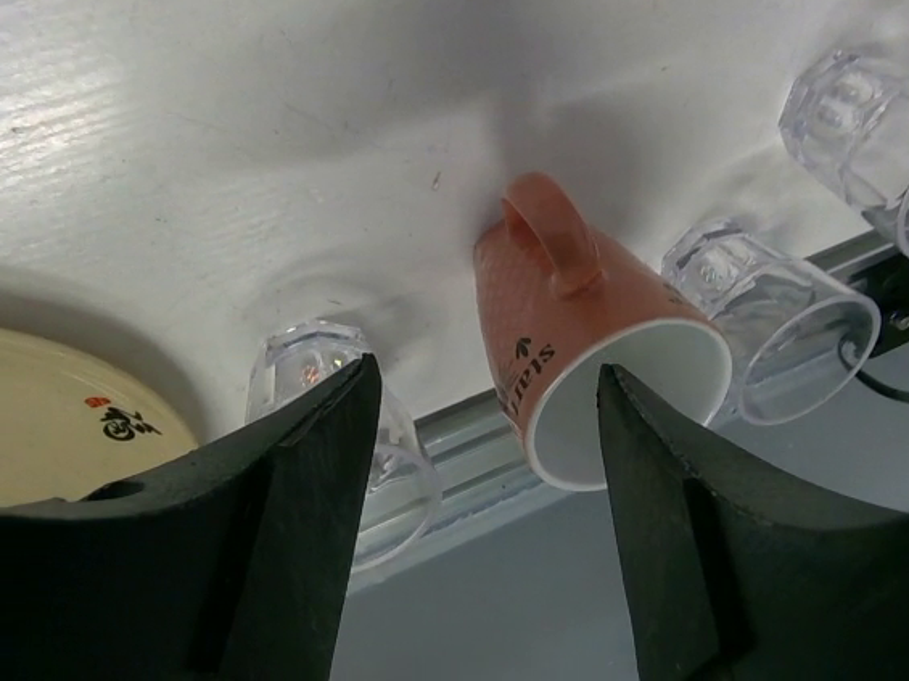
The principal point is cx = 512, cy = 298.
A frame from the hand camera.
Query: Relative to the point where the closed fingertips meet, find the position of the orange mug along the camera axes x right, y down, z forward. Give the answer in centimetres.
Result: (2.2, -1.5, 2.6)
